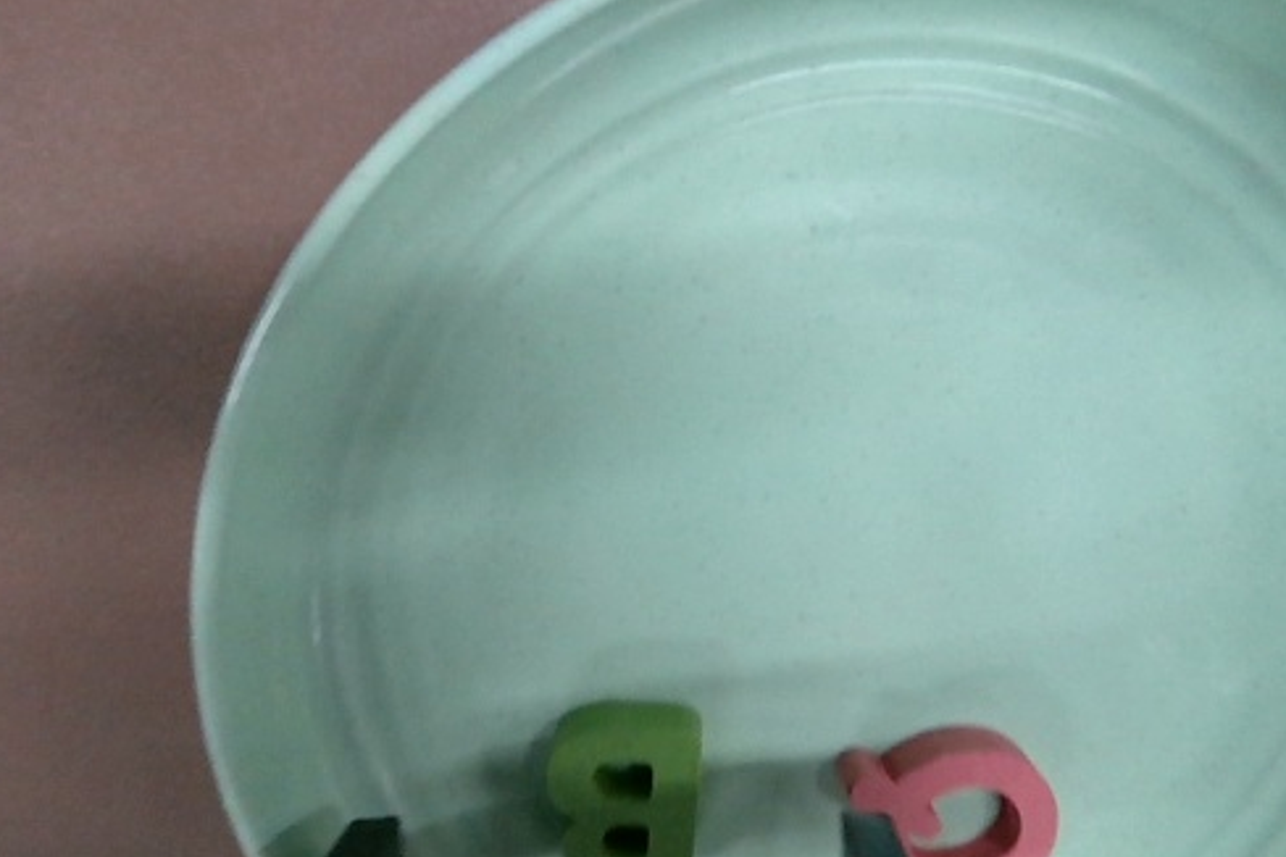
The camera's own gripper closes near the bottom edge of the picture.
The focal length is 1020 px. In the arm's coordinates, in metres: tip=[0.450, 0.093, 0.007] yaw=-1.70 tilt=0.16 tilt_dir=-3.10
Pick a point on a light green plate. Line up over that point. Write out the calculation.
Light green plate: at (892, 322)
Where the gripper would land: (620, 852)
Offset right in the picture ≈ 0.043 m
Offset up in the picture ≈ 0.084 m
Picture right, in the arm's axes = (cos(yaw), sin(yaw)) = (cos(-1.70), sin(-1.70)) = (-0.129, -0.992)
Picture up, in the arm's axes = (-sin(yaw), cos(yaw)) = (0.992, -0.129)
Move = offset right × picture right + offset up × picture up = 0.043 × (-0.129, -0.992) + 0.084 × (0.992, -0.129) = (0.078, -0.053) m
Target = tip + move = (0.450, 0.093) + (0.078, -0.053) = (0.528, 0.040) m
Length of the move = √(0.078² + (-0.053)²) = 0.094 m
Already lined up (within 0.02 m)? 0.094 ≥ 0.02, so no
